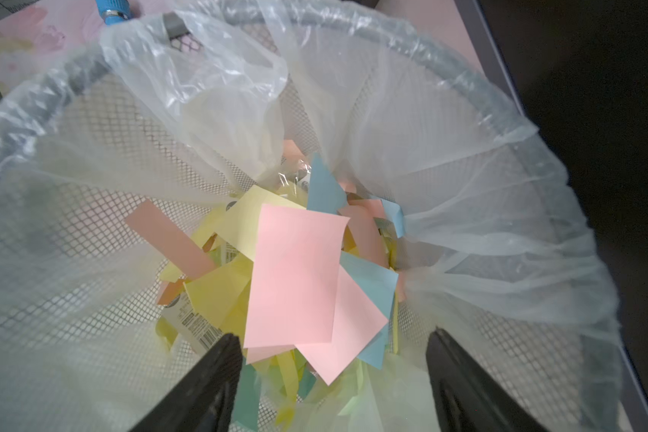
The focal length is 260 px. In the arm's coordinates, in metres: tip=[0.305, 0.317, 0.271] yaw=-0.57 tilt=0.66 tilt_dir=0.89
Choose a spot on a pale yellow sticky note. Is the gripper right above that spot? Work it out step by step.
Pale yellow sticky note: pixel (214, 291)
Going straight down, the gripper lands at: (323, 309)
Error right in the picture ≈ -0.072 m
Error up in the picture ≈ 0.007 m
Picture right, in the arm's axes = (cos(yaw), sin(yaw)) = (cos(-0.57), sin(-0.57)) = (0.842, -0.540)
Picture up, in the arm's axes = (-sin(yaw), cos(yaw)) = (0.540, 0.842)
Move = error right × picture right + error up × picture up = -0.072 × (0.842, -0.540) + 0.007 × (0.540, 0.842) = (-0.057, 0.045) m
Goal = tip + move = (0.305, 0.317) + (-0.057, 0.045) = (0.248, 0.362) m
Length of the move = √((-0.057)² + 0.045²) = 0.073 m
Lined up (within 0.02 m)? 0.073 ≥ 0.02, so no
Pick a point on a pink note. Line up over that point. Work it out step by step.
Pink note: pixel (361, 320)
Going straight down, the gripper lands at: (323, 309)
Error right in the picture ≈ 0.023 m
Error up in the picture ≈ -0.006 m
Picture right, in the arm's axes = (cos(yaw), sin(yaw)) = (cos(-0.57), sin(-0.57)) = (0.842, -0.540)
Picture up, in the arm's axes = (-sin(yaw), cos(yaw)) = (0.540, 0.842)
Move = error right × picture right + error up × picture up = 0.023 × (0.842, -0.540) + (-0.006) × (0.540, 0.842) = (0.016, -0.017) m
Goal = tip + move = (0.305, 0.317) + (0.016, -0.017) = (0.321, 0.300) m
Length of the move = √(0.016² + (-0.017)²) = 0.023 m
Lined up to begin with (within 0.02 m)? 0.023 ≥ 0.02, so no
